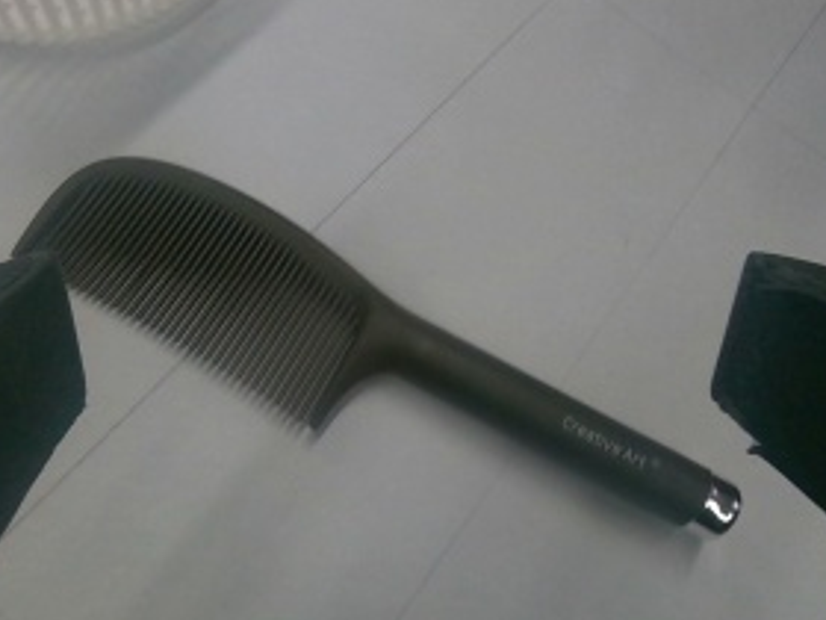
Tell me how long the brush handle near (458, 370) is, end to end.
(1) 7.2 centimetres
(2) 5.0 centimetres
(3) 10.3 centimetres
(3) 10.3 centimetres

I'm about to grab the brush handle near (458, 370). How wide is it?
1.6 centimetres

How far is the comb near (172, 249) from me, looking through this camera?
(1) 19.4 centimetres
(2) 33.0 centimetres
(1) 19.4 centimetres

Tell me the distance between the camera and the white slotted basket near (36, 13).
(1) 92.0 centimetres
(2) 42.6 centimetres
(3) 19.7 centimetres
(3) 19.7 centimetres

